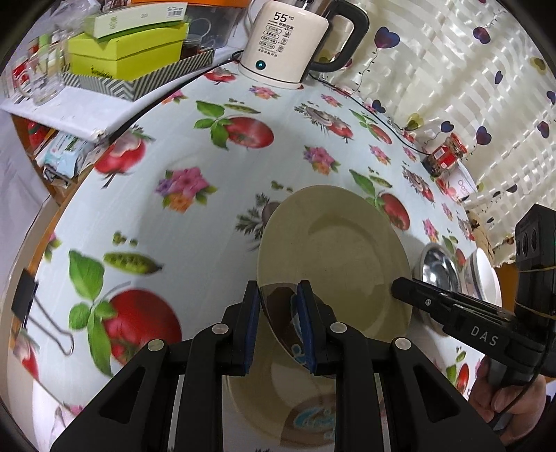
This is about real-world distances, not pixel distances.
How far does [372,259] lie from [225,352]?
0.15m

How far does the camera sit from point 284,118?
0.973ft

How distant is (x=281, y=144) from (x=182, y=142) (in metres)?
0.13

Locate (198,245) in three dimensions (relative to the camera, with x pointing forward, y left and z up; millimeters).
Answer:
(171, 65, -10)

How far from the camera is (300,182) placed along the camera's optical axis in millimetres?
243

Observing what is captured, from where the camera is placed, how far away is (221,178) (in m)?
0.21

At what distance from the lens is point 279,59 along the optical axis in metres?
0.29

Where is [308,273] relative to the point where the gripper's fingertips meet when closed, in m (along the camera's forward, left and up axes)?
(0.012, -0.022, 0.008)

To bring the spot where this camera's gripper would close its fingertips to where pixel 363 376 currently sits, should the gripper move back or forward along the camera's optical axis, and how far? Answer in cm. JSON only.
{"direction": "back", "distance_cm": 7.9}

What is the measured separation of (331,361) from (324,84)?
1.993 feet

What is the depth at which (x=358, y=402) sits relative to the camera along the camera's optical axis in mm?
42

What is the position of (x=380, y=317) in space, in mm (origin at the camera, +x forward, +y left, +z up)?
(152, -85, -69)

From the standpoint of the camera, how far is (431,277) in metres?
0.24

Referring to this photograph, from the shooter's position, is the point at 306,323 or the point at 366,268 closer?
the point at 306,323

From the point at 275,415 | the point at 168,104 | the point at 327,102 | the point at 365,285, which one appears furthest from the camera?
the point at 327,102

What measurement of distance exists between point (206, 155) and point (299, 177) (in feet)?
0.36

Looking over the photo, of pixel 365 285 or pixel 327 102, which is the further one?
pixel 327 102

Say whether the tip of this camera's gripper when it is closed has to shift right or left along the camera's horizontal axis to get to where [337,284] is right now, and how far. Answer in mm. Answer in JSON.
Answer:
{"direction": "right", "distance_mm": 46}

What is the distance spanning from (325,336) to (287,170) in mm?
204

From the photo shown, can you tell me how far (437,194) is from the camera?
41.5 centimetres

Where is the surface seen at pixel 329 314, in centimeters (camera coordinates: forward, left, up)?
(9.0, -2.4, -3.6)

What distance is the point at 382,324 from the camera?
0.15 m

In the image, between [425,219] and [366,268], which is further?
[425,219]

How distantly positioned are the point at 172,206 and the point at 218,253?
0.06 meters

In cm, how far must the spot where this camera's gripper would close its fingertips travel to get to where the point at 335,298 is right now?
4.7

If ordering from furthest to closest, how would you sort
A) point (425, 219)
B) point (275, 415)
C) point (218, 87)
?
1. point (425, 219)
2. point (218, 87)
3. point (275, 415)

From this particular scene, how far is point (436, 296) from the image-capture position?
121 mm
